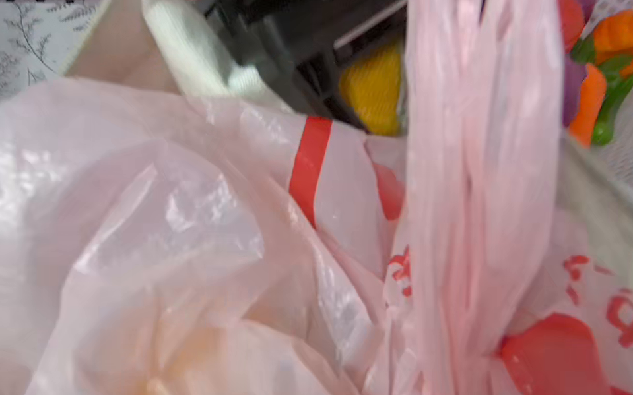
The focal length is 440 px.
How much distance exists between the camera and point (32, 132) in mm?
94

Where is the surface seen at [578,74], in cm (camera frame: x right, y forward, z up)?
(23.4, 44.0, 10.4)

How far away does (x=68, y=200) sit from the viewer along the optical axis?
91 mm

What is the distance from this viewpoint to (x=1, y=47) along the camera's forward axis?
0.381 meters

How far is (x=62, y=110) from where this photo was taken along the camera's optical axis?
0.098 meters

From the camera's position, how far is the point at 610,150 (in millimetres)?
453

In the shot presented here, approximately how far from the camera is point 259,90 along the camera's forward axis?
137mm

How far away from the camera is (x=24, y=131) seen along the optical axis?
0.094m

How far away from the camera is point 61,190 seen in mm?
91

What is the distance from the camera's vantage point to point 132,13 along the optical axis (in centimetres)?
13.3

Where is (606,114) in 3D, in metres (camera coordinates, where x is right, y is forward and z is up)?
(0.291, 0.496, 0.079)
